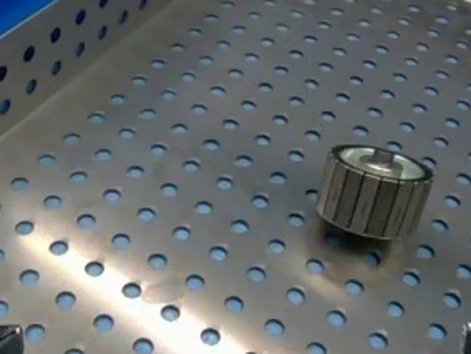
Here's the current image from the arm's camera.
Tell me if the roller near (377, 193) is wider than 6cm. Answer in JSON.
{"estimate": false}
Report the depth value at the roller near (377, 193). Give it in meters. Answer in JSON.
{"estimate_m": 0.235}
